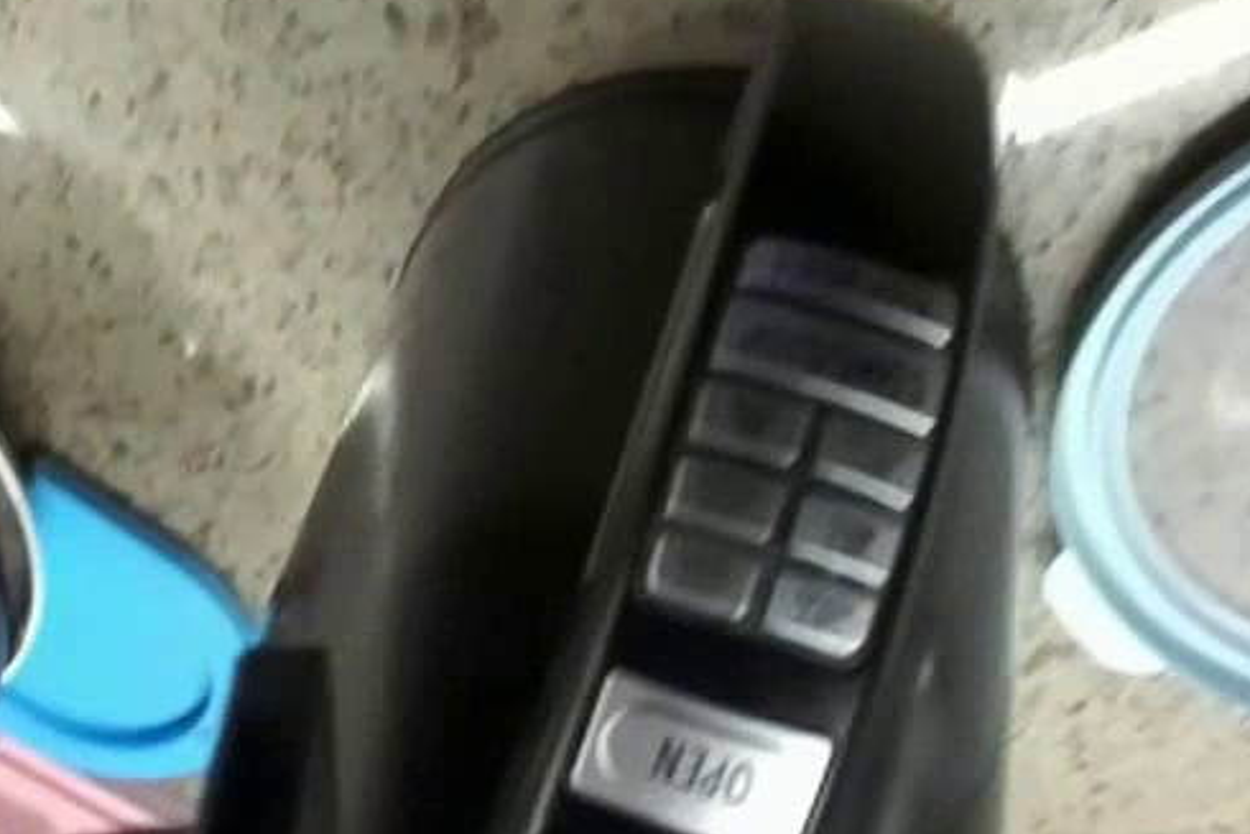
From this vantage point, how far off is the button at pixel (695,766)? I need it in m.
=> 0.237
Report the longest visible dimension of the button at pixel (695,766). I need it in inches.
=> 1.2
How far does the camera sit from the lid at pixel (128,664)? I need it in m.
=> 0.580
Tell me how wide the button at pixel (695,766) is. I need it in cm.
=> 1.7
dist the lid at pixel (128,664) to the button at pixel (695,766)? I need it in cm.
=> 37.0
